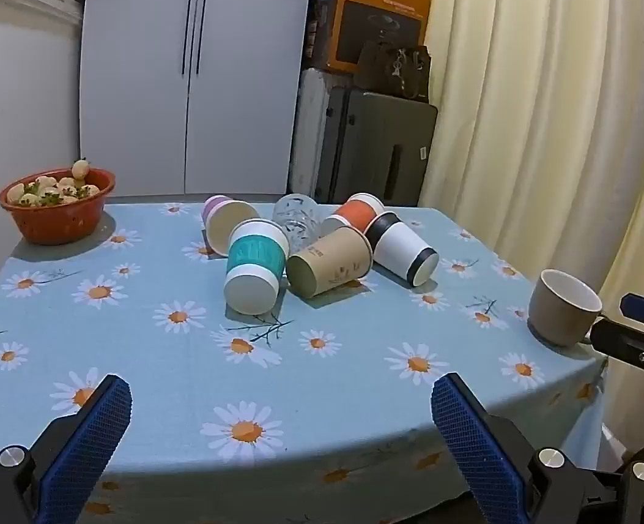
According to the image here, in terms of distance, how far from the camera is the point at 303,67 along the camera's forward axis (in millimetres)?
1641

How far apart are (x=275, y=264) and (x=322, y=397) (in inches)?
5.92

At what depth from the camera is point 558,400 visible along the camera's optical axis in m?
0.385

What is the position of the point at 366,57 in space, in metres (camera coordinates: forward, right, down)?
(1.324, 0.191, -0.800)

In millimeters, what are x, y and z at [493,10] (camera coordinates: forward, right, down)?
(1048, 647, -907)

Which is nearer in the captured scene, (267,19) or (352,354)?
(352,354)

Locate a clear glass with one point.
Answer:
[298, 220]

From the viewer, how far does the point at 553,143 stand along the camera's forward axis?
3.097 ft

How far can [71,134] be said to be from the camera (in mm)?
1341

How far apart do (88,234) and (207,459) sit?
1.321 ft

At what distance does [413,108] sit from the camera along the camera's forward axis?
1338 mm

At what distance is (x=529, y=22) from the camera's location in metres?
0.922

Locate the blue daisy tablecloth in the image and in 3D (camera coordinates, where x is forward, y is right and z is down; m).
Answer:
[172, 385], at (0.284, -0.122, 0.102)

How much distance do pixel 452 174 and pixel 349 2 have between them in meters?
0.810

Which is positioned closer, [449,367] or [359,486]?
[359,486]

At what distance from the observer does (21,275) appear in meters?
0.362

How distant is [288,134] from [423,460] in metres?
1.673

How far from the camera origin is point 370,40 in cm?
137.2

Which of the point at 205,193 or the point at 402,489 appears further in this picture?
the point at 205,193

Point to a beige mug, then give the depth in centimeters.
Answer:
(564, 308), 39.2 centimeters
